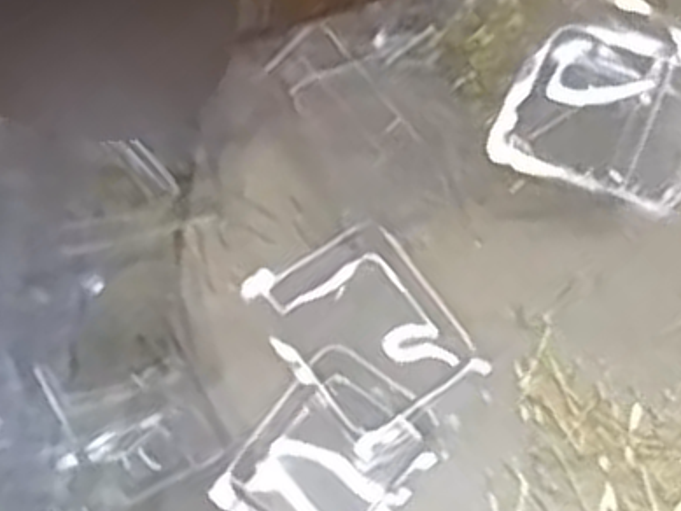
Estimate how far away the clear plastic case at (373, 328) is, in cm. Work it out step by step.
Opposite edges: (313, 250), (419, 414)
Physical size ≈ 8.3 cm
Size in the image = √((419 - 313)² + (414 - 250)²) = 195 px
Focal length ≈ 1360 px
Depth = focal length · physical size / size in the image = 1360 · 8.3 / 195 = 57.9 cm
